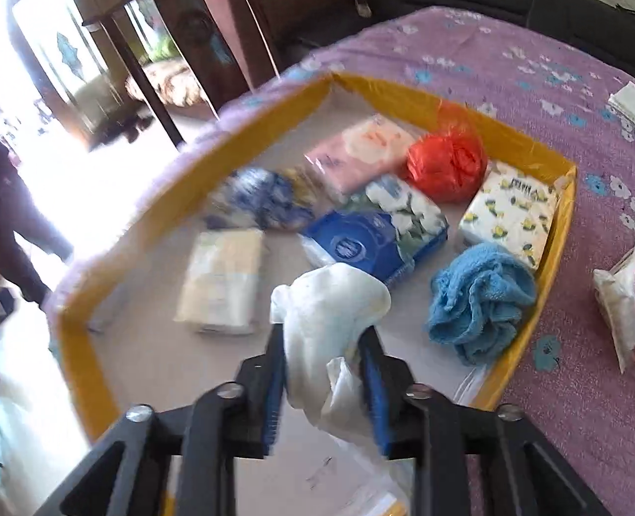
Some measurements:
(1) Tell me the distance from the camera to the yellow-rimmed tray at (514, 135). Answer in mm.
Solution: Depth: 172 millimetres.
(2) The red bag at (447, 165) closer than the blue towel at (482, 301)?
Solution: No
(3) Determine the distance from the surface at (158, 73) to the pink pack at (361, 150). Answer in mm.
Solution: Roughly 2171 millimetres in a straight line.
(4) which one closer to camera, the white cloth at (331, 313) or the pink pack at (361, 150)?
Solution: The closer one is the white cloth.
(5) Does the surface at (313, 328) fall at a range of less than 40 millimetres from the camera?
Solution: No
